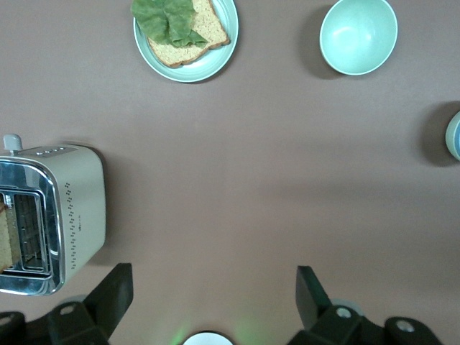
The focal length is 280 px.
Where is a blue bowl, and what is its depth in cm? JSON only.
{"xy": [358, 34], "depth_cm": 53.2}
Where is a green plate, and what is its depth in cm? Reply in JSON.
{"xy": [210, 64], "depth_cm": 55.0}
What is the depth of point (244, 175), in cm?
61.0
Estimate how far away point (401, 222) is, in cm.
62.2
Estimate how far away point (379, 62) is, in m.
0.502
